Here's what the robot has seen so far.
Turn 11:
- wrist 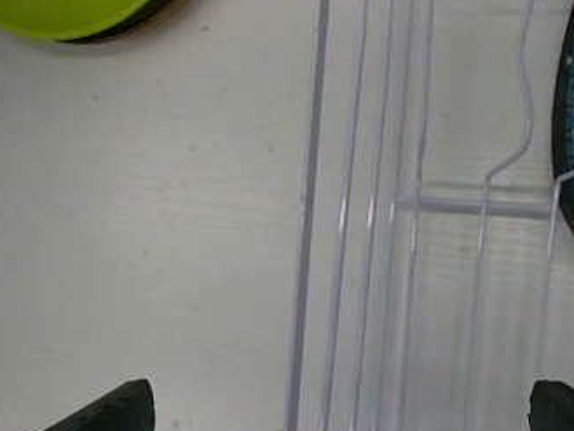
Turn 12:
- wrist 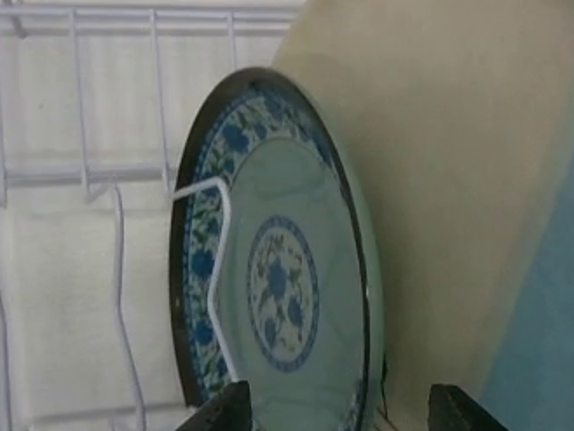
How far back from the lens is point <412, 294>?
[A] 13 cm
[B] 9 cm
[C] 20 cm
C
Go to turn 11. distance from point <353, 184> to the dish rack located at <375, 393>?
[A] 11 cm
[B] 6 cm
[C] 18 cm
A
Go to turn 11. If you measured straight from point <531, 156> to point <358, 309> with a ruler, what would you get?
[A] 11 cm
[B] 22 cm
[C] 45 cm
A
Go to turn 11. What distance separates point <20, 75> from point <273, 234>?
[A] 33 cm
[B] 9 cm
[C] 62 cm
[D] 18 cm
D
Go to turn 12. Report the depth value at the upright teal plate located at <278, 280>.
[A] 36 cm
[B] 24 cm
B
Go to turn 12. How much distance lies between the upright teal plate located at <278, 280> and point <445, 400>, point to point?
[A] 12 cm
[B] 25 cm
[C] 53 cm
A
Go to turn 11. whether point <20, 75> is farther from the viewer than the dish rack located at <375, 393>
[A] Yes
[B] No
A
